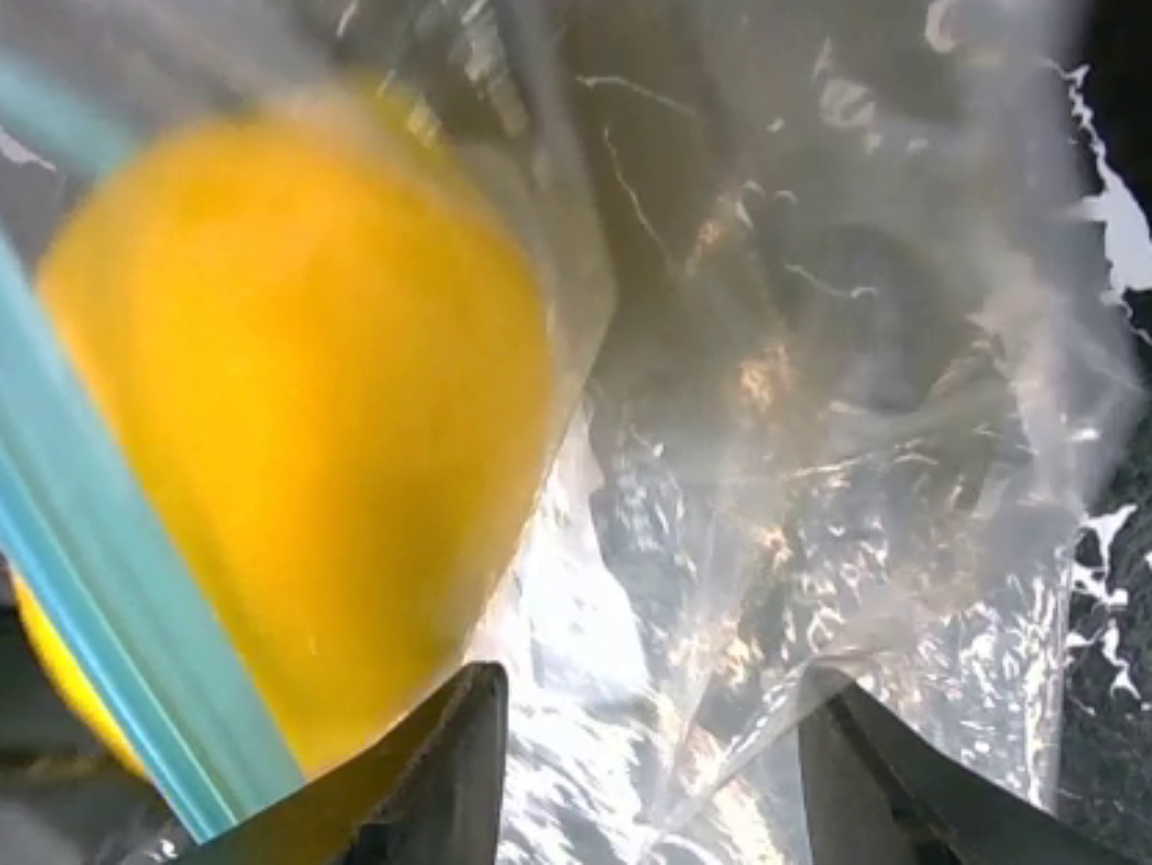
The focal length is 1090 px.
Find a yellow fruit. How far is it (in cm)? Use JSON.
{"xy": [305, 324], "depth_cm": 12.6}
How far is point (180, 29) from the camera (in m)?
0.149
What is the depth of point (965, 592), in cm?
17.5
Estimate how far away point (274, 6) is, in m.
0.145
